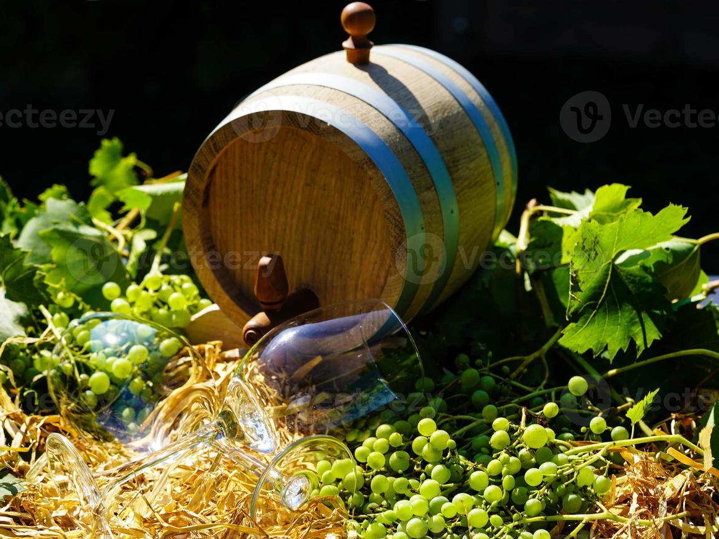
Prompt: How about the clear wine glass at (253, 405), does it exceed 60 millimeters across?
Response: yes

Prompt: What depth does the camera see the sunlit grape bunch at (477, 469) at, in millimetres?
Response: 693 millimeters, roughly.

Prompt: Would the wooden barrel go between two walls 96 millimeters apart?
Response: no

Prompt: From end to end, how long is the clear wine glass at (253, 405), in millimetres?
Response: 195 millimeters.

